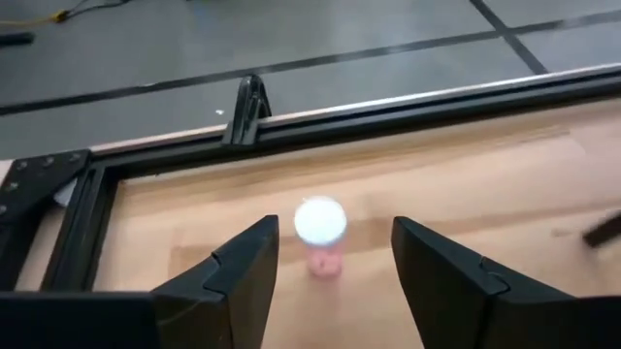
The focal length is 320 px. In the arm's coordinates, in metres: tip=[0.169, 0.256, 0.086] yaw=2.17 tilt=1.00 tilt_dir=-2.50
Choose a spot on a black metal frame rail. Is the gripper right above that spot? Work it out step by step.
Black metal frame rail: pixel (389, 105)
Spot straight below the gripper: (341, 306)
Gap right in the image ≈ 0.048 m
Gap up in the image ≈ 0.156 m
Image right, in the arm's axes = (cos(yaw), sin(yaw)) = (cos(2.17), sin(2.17)) = (-0.564, 0.826)
Image up, in the arm's axes = (-sin(yaw), cos(yaw)) = (-0.826, -0.564)
Move = gap right × image right + gap up × image up = 0.048 × (-0.564, 0.826) + 0.156 × (-0.826, -0.564) = (-0.156, -0.048) m
Target = tip + move = (0.169, 0.256) + (-0.156, -0.048) = (0.013, 0.208) m
Distance to move = √((-0.156)² + (-0.048)²) = 0.163 m
Lined up (within 0.02 m)? 0.163 ≥ 0.02, so no
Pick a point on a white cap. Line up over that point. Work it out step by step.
White cap: pixel (320, 233)
Spot straight below the gripper: (341, 306)
Gap right in the image ≈ -0.008 m
Gap up in the image ≈ 0.018 m
Image right, in the arm's axes = (cos(yaw), sin(yaw)) = (cos(2.17), sin(2.17)) = (-0.564, 0.826)
Image up, in the arm's axes = (-sin(yaw), cos(yaw)) = (-0.826, -0.564)
Move = gap right × image right + gap up × image up = -0.008 × (-0.564, 0.826) + 0.018 × (-0.826, -0.564) = (-0.010, -0.017) m
Target = tip + move = (0.169, 0.256) + (-0.010, -0.017) = (0.159, 0.239) m
Distance to move = √((-0.010)² + (-0.017)²) = 0.01972 m
Lined up already (within 0.02 m)? 0.01972 < 0.02, so yes
